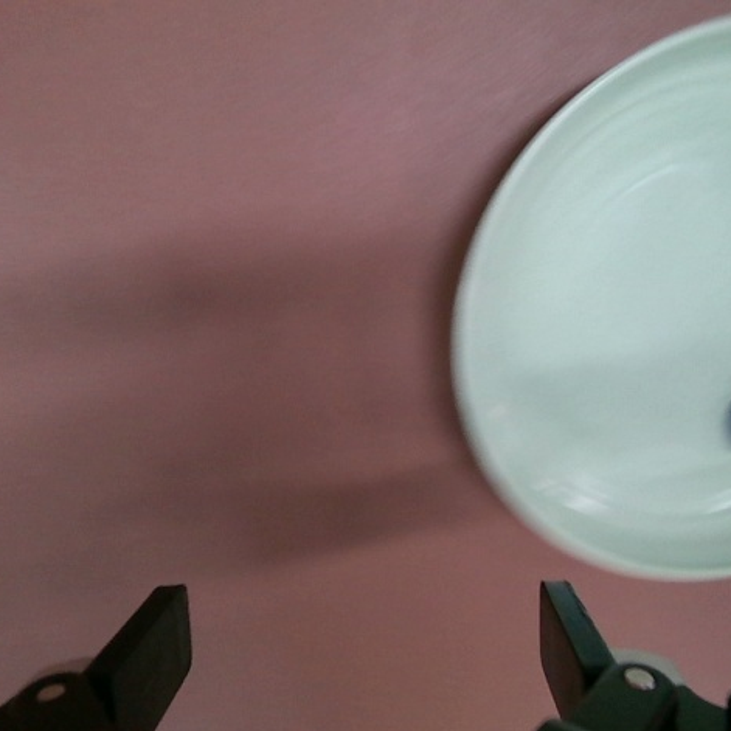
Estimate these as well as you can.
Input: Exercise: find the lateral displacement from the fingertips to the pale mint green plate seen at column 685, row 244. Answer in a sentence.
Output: Centering the tool tip on the pale mint green plate seen at column 685, row 244 calls for a sideways translation of 114 mm to the right.
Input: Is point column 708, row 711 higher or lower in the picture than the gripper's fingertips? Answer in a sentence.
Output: Point column 708, row 711 is lower in the picture.
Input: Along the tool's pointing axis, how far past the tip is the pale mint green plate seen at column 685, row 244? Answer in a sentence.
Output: Projected onto the approach axis, the distance from the fingertips to the pale mint green plate seen at column 685, row 244 comes to 66 mm.
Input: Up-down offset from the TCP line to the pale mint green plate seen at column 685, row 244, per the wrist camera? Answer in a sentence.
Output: The gripper's vertical error to the pale mint green plate seen at column 685, row 244, expressed in its own frame, is 100 mm up.
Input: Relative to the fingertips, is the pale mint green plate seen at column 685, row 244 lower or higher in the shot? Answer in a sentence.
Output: The pale mint green plate seen at column 685, row 244 is higher in the shot.
